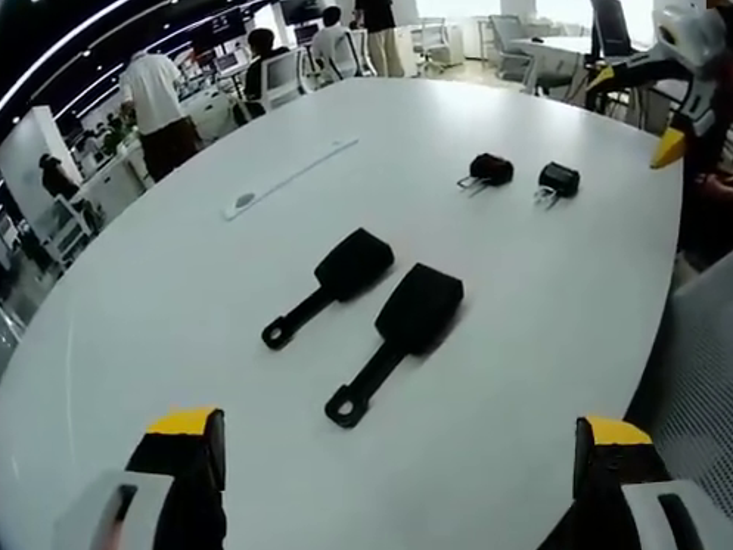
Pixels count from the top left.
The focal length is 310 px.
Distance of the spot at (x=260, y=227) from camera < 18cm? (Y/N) N
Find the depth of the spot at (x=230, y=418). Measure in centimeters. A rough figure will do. 25cm
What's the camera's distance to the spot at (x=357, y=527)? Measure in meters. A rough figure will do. 0.17m
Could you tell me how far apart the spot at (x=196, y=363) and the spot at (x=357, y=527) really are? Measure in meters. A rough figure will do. 0.23m
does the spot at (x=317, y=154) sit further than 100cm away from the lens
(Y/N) N
